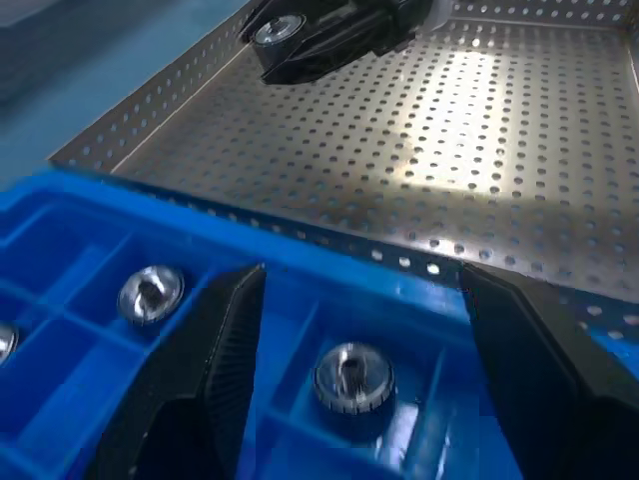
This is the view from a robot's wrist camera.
- Does the spot at (53, 97) lie beyond 20 cm of the camera?
- Yes
- I'd like the distance from the camera to the spot at (296, 138). Tell me briefly.
- It's 33.4 cm away.
- Of the spot at (543, 103) and the spot at (47, 328), which sits deeper in the scene? Tell me briefly.
- The spot at (543, 103), by depth.
- the camera and the spot at (360, 272) more than 20 cm apart?
- No
